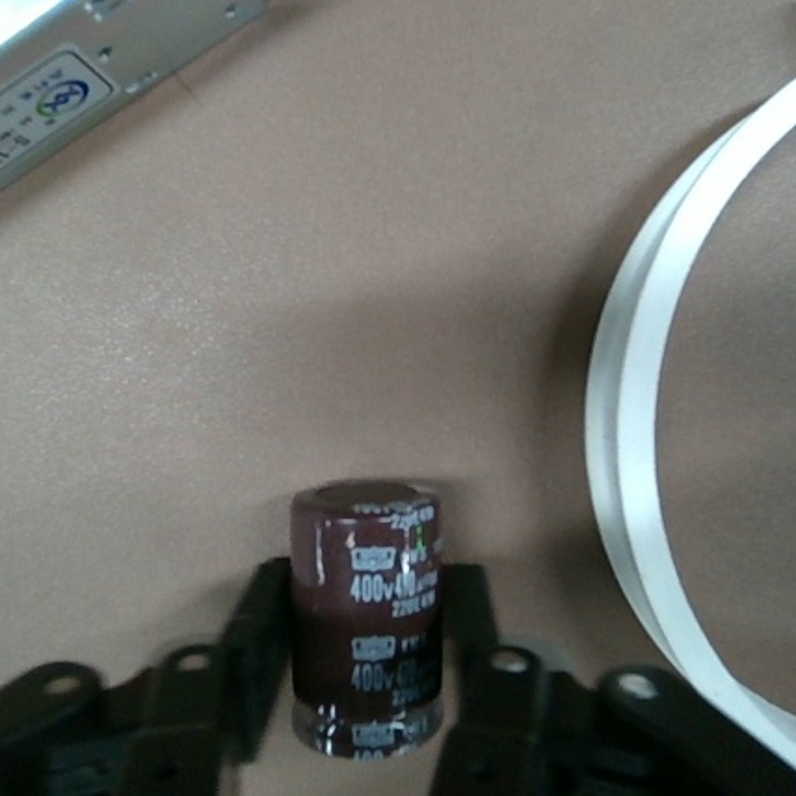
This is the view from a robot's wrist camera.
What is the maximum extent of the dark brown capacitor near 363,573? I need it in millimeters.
It measures roughly 51 mm.
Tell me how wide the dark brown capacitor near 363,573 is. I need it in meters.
About 0.028 m across.
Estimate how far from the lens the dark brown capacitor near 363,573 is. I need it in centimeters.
Roughly 12.9 cm.
